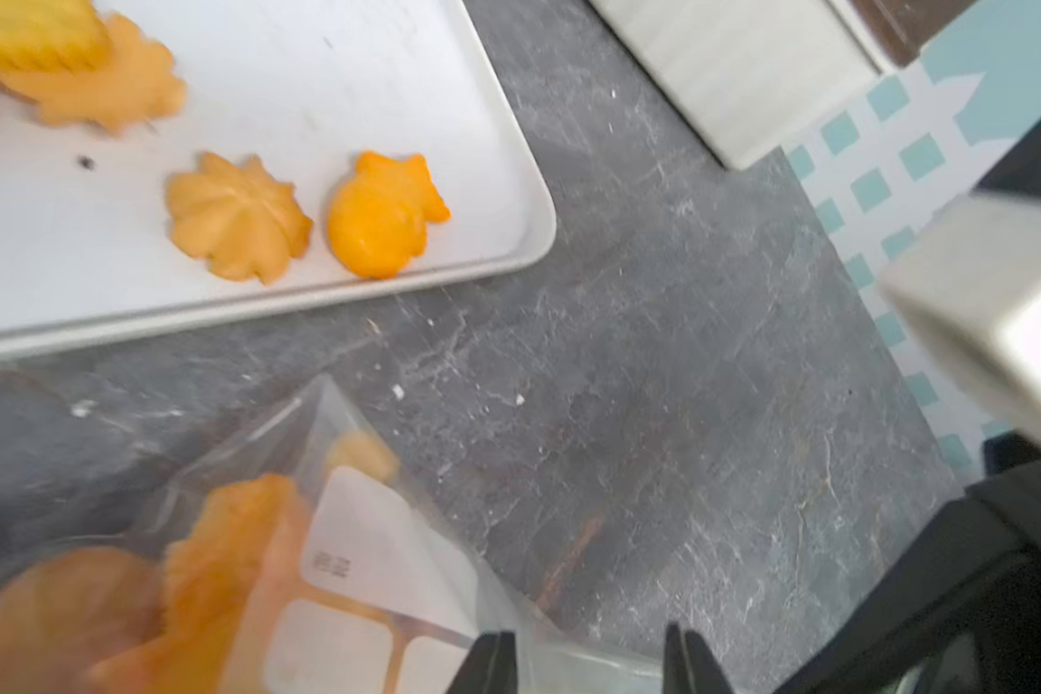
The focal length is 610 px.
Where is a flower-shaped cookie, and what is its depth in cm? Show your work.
Position in the image: (241, 220)
Edges: (205, 257), (269, 175)
Span in pixels = √((269 − 205)² + (257 − 175)²) = 104 px
True span ≈ 3.2 cm
Distance = focal length × true span ÷ span in pixels = 610 × 3.2 ÷ 104 = 18.8 cm
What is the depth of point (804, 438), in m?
0.39
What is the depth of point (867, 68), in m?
0.38
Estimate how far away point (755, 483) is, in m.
0.33
